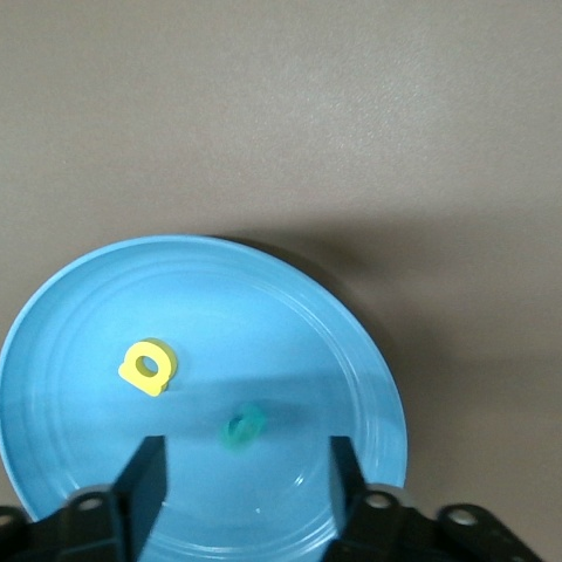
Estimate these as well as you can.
Operator: Which way must you shift to be aligned with the blue plate at (x=73, y=328): left or right?
A. right
B. left
Robot: B
Operator: In the end effector frame, what up/down move lines me up with the blue plate at (x=73, y=328)?
A. 0.037 meters up
B. 0.037 meters down
Robot: A
